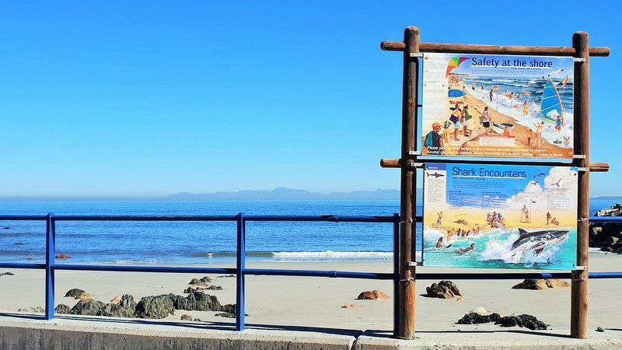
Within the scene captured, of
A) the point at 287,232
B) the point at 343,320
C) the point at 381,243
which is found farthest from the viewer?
the point at 287,232

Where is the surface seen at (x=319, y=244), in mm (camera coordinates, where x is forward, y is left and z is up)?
(37375, -537, -4177)

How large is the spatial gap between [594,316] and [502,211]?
200 inches

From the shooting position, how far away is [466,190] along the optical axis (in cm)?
538

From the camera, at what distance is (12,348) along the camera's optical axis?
18.9ft

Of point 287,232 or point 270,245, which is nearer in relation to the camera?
point 270,245

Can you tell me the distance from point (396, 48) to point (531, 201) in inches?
70.0

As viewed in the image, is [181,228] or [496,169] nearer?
[496,169]

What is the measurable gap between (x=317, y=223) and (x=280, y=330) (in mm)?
49858

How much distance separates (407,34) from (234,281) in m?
10.4

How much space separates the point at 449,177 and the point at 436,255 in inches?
26.9

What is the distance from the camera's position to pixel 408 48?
17.7 ft

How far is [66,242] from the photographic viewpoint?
37219mm

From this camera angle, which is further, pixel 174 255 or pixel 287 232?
pixel 287 232

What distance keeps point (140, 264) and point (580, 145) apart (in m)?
20.3

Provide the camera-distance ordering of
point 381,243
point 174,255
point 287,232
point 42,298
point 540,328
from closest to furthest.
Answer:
point 540,328
point 42,298
point 174,255
point 381,243
point 287,232

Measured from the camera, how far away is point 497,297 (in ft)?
37.4

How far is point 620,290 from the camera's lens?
1197 centimetres

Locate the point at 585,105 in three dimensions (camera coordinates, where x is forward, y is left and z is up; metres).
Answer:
(5.46, -2.41, 0.61)

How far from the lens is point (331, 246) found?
116ft

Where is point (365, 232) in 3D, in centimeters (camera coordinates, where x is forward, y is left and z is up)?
(4534, -399, -422)

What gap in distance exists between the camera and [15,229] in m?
49.7

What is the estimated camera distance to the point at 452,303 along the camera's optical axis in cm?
1060
